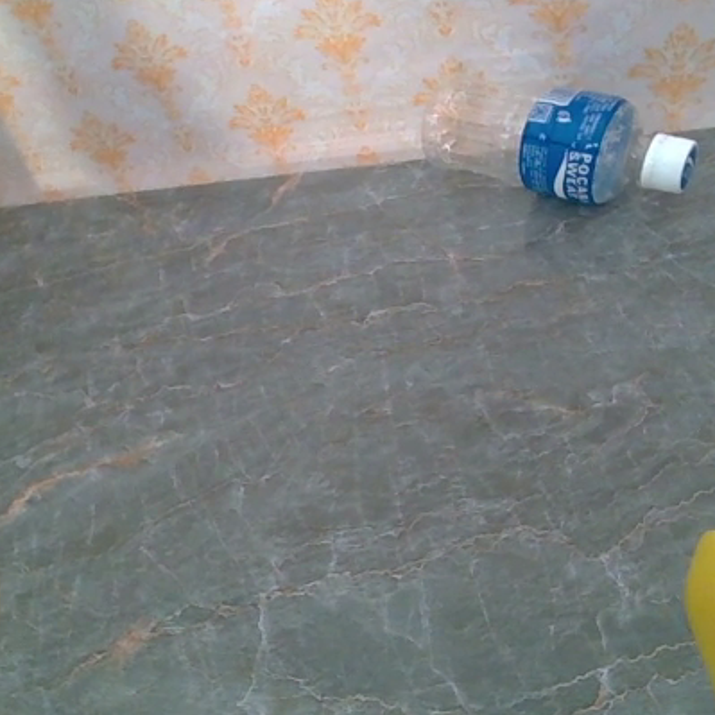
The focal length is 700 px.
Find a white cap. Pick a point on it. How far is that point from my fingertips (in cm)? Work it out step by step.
Where the fingertips would meet: pixel (339, 564), depth ≈ 9.3 cm
White cap: pixel (671, 158), depth ≈ 37.8 cm
Ahead = object depth - fingertip depth = 37.8 - 9.3 = 28.5 cm
Right of the fingertips ≈ 18.1 cm
Down from the fingertips ≈ -11.2 cm
Total distance = √(ahead² + right² + down²) = √(28.5² + 18.1² + (-11.2)²) = 35.6 cm
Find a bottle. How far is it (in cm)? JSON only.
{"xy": [570, 144], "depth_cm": 39.2}
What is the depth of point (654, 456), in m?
0.308
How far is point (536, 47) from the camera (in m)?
0.456
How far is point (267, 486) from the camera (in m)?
0.345
